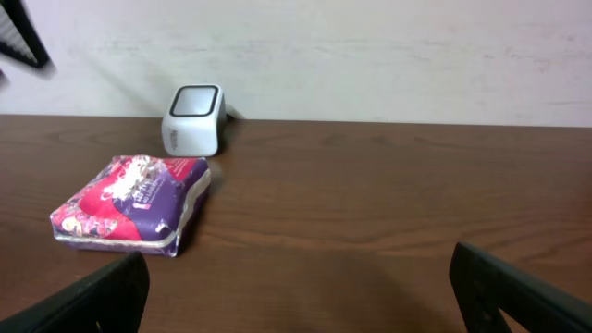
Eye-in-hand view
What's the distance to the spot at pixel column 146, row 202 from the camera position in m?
0.302m
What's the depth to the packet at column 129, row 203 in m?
0.300m
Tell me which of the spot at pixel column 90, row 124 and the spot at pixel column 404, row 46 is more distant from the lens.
the spot at pixel column 90, row 124
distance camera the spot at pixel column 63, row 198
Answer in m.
0.406m
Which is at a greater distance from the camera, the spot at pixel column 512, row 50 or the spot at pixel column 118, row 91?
the spot at pixel column 118, row 91
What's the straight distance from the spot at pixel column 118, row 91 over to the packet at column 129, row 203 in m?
0.414m
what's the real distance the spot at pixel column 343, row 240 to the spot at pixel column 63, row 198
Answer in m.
0.379m
